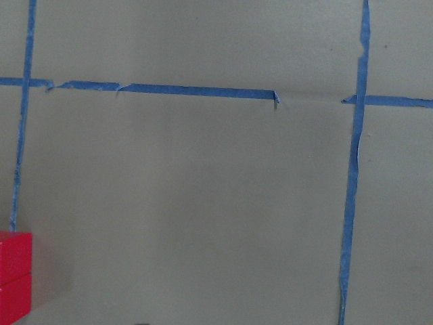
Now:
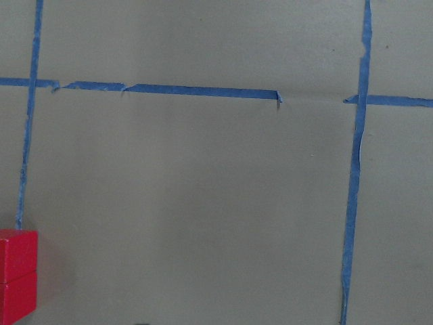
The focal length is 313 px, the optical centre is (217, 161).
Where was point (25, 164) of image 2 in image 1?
[19, 165]
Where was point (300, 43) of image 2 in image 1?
[298, 42]
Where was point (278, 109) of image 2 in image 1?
[275, 109]
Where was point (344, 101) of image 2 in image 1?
[342, 101]
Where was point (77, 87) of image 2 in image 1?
[71, 86]
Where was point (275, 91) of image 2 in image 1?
[272, 91]
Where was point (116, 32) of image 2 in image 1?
[110, 31]
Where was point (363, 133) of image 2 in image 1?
[361, 133]
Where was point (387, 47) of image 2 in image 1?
[386, 46]
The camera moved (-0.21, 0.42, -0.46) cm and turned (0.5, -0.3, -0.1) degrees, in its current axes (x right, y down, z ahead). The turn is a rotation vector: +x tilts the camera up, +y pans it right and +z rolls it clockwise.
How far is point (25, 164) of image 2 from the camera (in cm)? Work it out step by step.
Match in image 1: (19, 165)
Lens distortion: small
Without the rotation = (19, 165) rotated by (-0.5, 0.3, 0.1) degrees = (21, 167)
Parallax in x = 21 - 25 = -4 px, too small to triangulate
Depth: about 39.5 cm
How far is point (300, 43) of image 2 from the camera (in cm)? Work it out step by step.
Match in image 1: (298, 42)
Lens distortion: small
Without the rotation = (298, 42) rotated by (-0.5, 0.3, 0.1) degrees = (300, 45)
Parallax in y = 45 - 43 = 2 px, too small to triangulate
Depth: about 34.8 cm
